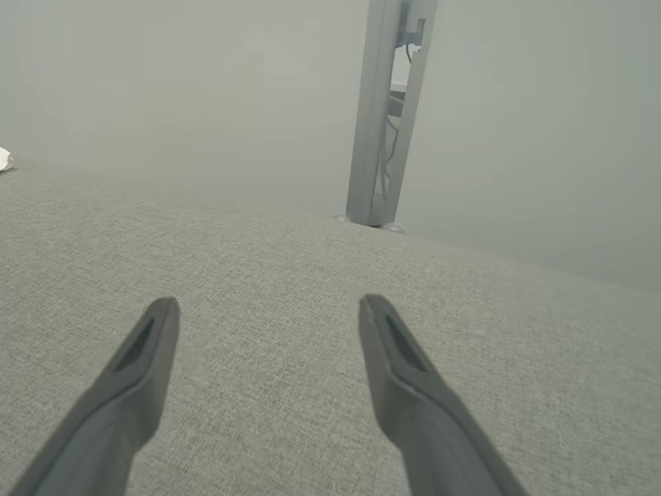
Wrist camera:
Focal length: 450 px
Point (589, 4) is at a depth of 49.4 cm.
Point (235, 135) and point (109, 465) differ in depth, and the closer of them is point (109, 465).
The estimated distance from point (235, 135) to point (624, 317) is 55.1 cm.
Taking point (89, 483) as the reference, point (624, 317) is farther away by 22.6 cm.
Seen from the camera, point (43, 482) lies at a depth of 5.3 cm.
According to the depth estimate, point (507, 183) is 59.3 cm from the camera.
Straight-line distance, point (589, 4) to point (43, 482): 60.1 cm.
